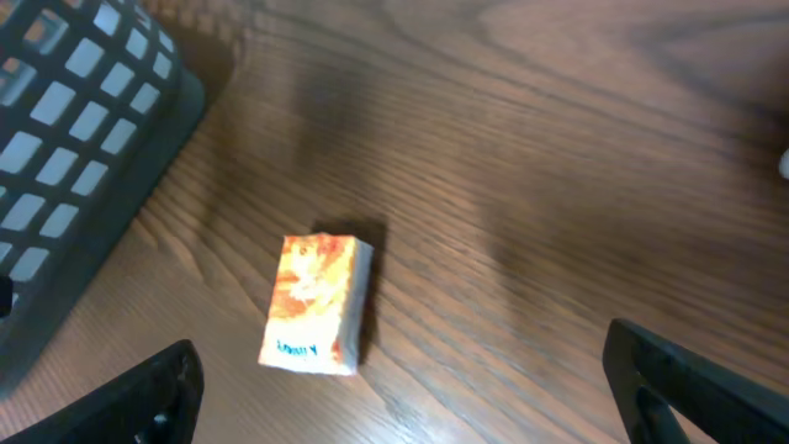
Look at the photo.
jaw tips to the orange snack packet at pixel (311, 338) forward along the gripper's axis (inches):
3.5
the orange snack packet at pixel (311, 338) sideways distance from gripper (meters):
left by 0.041
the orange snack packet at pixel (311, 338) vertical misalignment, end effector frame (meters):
down by 0.068
